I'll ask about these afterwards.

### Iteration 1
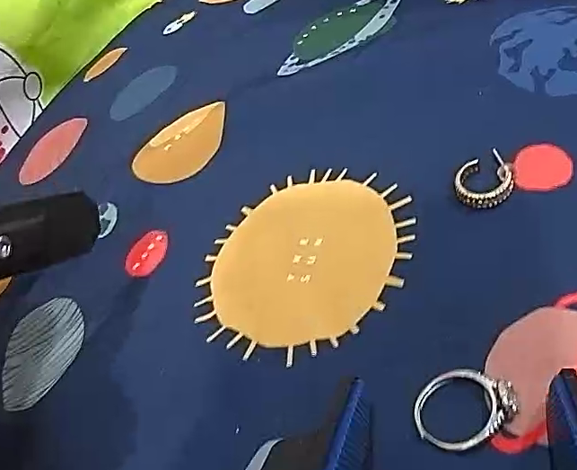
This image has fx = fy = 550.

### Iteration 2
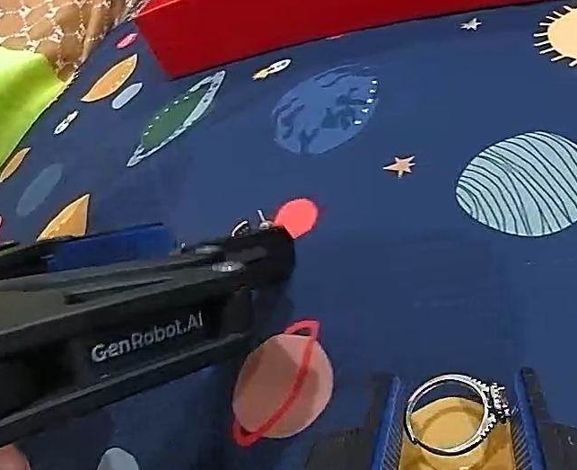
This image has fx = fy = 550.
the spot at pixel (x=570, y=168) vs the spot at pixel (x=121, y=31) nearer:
the spot at pixel (x=570, y=168)
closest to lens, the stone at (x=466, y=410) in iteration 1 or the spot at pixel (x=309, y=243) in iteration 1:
the stone at (x=466, y=410) in iteration 1
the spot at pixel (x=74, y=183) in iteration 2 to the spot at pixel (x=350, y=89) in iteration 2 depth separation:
7.0 centimetres
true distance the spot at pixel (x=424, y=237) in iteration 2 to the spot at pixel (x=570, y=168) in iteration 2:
5.5 centimetres
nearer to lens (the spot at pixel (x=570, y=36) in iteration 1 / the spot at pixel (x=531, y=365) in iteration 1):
the spot at pixel (x=531, y=365) in iteration 1
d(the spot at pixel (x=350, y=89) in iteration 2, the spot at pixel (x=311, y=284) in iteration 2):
10.0 centimetres
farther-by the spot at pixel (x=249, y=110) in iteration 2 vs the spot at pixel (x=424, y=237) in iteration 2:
9.4 centimetres
